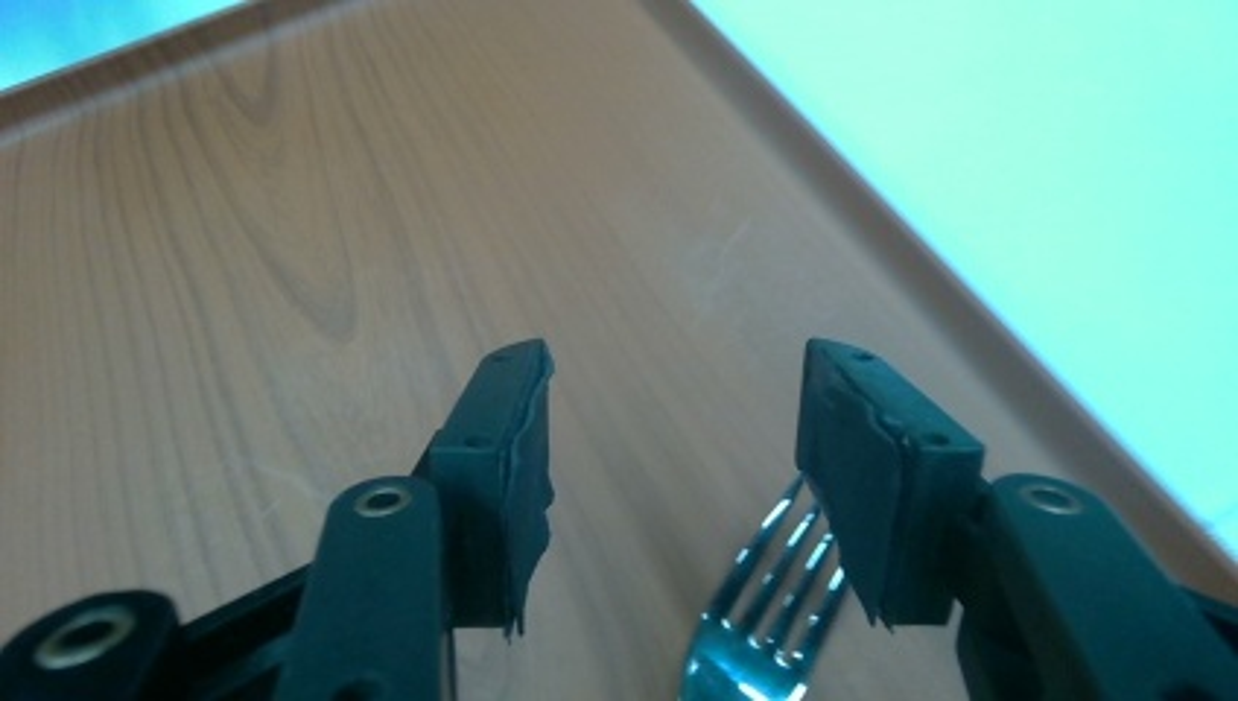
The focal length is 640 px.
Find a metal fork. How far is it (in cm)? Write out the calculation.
Position in the image: (748, 664)
Edge pixels: (724, 581), (830, 622)
Span in pixels = √((830 − 724)² + (622 − 581)²) = 114 px
Actual span ≈ 2.5 cm
Depth = focal length × actual span / span in pixels = 640 × 2.5 / 114 = 14.0 cm
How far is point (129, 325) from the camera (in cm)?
18.8
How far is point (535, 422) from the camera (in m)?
0.085
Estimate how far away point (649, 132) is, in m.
0.208
